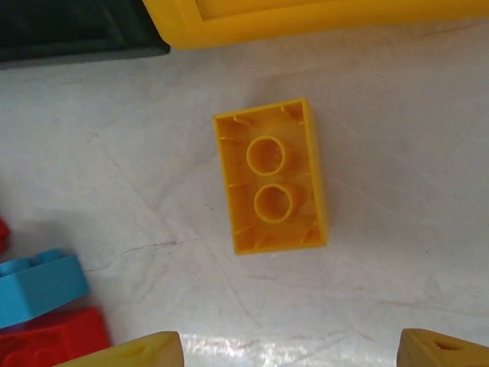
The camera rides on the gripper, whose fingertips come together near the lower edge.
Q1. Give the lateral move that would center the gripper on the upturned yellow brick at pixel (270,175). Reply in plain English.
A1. Probably 6 mm left.

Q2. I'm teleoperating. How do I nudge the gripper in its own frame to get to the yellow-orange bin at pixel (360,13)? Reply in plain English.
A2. Move 19 mm right, 80 mm up and 44 mm forward.

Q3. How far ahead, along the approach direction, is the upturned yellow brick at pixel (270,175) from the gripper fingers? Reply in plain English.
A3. Something like 40 mm.

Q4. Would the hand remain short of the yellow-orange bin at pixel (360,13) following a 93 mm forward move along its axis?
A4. no

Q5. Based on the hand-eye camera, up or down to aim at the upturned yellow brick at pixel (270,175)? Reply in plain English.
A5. Up from the camera's view.

